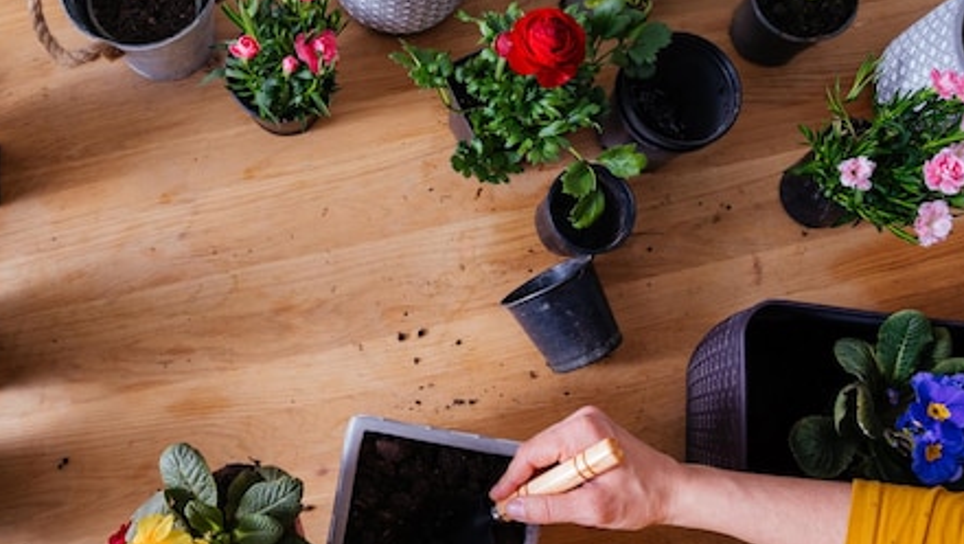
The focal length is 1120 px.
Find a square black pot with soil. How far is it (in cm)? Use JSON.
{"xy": [428, 540], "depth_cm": 87.7}
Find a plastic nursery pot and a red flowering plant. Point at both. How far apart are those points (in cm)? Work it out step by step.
Plastic nursery pot: pixel (678, 102), depth ≈ 98.5 cm
Red flowering plant: pixel (540, 91), depth ≈ 87.4 cm
Gap across the image ≈ 13.7 cm
Depth gap = 98.5 - 87.4 = 11.1 cm
Straight-line distance = √(gap across the image² + depth gap²) = √(13.7² + 11.1²) = 17.6 cm
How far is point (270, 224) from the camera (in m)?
0.979
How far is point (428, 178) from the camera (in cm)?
99.1
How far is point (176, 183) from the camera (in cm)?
98.4
